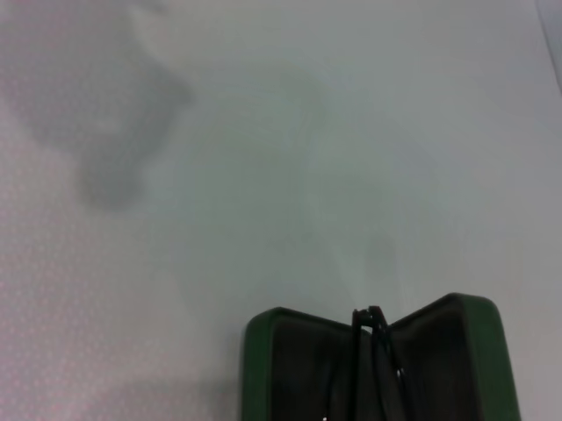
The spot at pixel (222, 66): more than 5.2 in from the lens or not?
yes

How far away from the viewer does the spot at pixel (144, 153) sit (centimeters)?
20.5 cm

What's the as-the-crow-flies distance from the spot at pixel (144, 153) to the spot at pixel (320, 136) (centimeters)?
9.8 cm

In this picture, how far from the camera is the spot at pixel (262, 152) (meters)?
0.242 m

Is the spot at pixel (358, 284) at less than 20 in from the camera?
yes

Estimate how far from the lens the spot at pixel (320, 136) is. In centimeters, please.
27.0 cm

